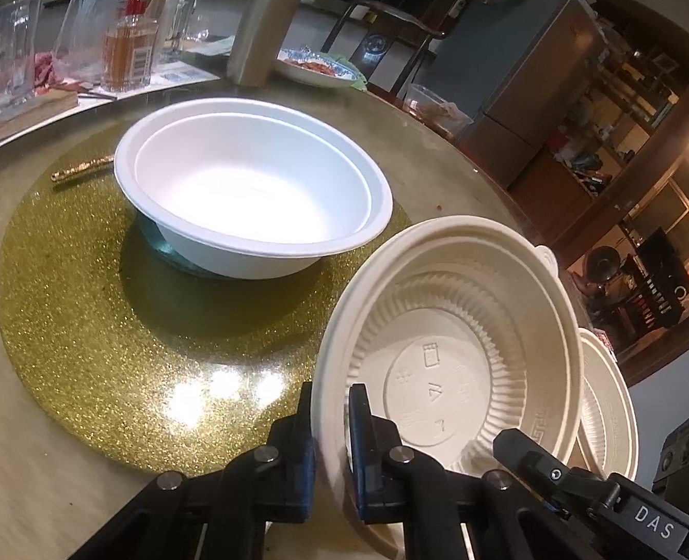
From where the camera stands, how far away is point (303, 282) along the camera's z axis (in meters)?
0.190

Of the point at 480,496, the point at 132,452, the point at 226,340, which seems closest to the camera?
the point at 480,496

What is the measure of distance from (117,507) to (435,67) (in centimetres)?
183.8

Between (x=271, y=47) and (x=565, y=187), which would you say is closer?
(x=271, y=47)

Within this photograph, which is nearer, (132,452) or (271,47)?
(132,452)

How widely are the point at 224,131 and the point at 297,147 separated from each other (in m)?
0.051

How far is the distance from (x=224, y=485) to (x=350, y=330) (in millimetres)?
58

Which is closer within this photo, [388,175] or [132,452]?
[132,452]

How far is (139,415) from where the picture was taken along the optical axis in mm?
107

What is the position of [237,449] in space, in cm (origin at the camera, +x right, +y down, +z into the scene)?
(-4.6, 7.3, 11.8)

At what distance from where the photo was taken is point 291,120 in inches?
7.93

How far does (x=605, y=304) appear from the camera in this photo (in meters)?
2.429

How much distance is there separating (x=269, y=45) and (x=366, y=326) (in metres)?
0.387

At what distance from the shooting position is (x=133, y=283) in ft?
0.465

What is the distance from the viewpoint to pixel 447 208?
388 millimetres

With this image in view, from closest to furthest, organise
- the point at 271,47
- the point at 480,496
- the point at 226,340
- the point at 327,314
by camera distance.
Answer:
the point at 480,496 → the point at 226,340 → the point at 327,314 → the point at 271,47

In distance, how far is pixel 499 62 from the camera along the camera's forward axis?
1020 millimetres

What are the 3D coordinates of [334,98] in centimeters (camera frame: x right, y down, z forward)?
(-1.5, -30.6, 47.3)

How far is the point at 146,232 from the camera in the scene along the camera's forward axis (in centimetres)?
16.0

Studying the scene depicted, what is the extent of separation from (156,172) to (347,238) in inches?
4.42

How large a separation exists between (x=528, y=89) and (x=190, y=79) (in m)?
1.392

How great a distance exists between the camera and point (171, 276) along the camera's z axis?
0.506 ft

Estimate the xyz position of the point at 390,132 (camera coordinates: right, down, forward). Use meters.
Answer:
(0.075, -0.238, 0.470)
